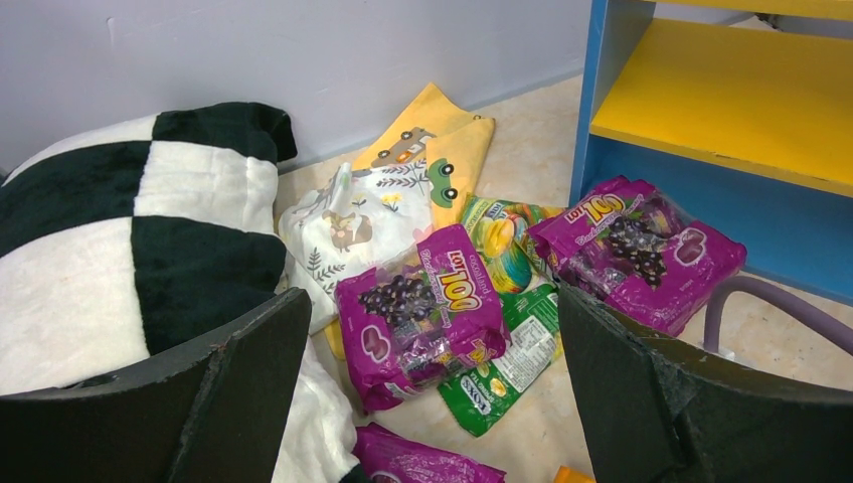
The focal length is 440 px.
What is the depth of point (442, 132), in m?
0.660
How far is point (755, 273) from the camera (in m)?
0.454
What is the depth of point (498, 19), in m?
0.640
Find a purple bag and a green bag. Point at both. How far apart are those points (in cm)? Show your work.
Purple bag: at (424, 331), depth ≈ 39.9 cm
Green bag: at (481, 392), depth ≈ 42.0 cm
Offset in the image plane ≈ 8.4 cm
Depth offset = 42.0 − 39.9 = 2.1 cm
Total distance = √(offset in the image plane² + depth offset²) = √(8.4² + 2.1²) = 8.7 cm
